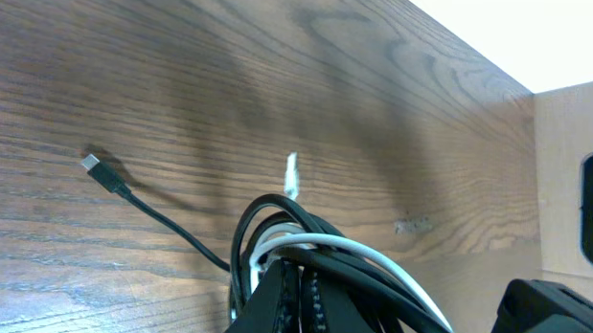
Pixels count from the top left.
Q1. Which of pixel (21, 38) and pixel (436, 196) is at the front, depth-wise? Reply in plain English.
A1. Pixel (21, 38) sits closer.

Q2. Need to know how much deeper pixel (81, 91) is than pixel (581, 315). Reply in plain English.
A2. 3.3 inches farther.

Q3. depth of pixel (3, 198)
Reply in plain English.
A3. The depth is 6.5 inches.

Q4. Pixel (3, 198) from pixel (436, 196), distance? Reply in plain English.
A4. Approximately 17.3 inches.

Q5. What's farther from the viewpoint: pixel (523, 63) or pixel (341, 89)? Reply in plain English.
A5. Pixel (523, 63) is the more distant one.

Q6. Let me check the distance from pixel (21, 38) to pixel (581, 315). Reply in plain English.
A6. Approximately 11.4 inches.

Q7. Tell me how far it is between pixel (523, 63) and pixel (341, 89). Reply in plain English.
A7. 19.5 inches or so.

